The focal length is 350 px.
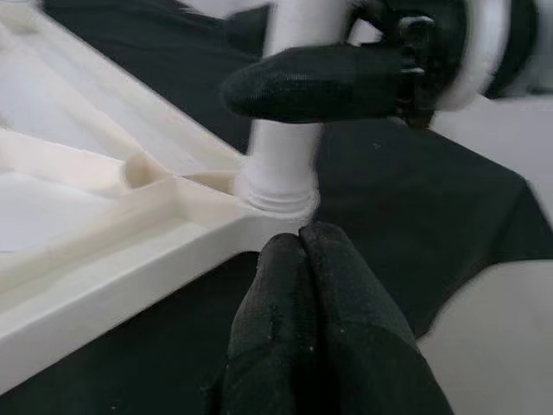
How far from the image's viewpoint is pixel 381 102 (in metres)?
0.129

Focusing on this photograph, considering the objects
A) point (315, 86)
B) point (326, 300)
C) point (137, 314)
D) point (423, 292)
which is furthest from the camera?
point (423, 292)

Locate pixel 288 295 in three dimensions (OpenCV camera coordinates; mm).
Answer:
(2, 17, 66)

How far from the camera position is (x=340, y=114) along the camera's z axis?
0.129 m

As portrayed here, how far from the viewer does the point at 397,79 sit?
4.95 inches

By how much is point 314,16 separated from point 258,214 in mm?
107

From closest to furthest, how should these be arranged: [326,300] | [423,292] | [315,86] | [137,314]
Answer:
[326,300] < [315,86] < [137,314] < [423,292]

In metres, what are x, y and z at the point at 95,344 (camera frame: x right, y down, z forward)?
(-0.091, 0.067, 0.170)

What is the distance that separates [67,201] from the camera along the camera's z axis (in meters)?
0.214

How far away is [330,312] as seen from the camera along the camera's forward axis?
0.062 m

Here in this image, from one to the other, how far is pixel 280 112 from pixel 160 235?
11.0 centimetres

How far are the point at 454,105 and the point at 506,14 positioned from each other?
3.4 centimetres

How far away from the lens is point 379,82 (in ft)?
0.407

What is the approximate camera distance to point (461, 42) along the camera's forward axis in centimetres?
12.6

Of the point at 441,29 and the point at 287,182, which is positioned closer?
the point at 441,29

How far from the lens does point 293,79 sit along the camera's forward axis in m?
0.118

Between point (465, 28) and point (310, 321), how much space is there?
12.1 cm

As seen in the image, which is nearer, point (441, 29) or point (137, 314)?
point (441, 29)

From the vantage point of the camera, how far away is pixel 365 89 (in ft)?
0.407

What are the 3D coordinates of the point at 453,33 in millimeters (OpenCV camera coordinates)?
(63, -63, 126)

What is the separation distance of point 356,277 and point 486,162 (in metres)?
0.421

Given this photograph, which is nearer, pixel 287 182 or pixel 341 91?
pixel 341 91

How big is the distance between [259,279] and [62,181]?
0.201 meters
